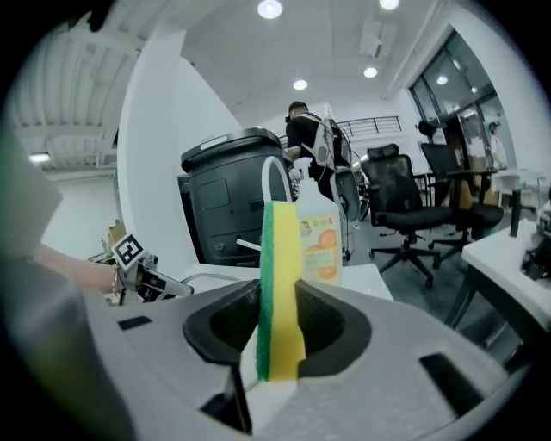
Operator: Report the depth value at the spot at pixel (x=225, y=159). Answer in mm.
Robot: ~538 millimeters
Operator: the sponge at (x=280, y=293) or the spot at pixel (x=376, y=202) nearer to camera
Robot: the sponge at (x=280, y=293)
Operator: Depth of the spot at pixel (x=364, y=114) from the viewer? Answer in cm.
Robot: ~395.6 centimeters
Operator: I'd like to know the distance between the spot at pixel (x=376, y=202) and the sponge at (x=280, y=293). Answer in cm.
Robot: ~118.9 centimeters
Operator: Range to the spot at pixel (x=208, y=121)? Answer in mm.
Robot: ~2045 millimeters
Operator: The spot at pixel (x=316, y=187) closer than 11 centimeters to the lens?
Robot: no
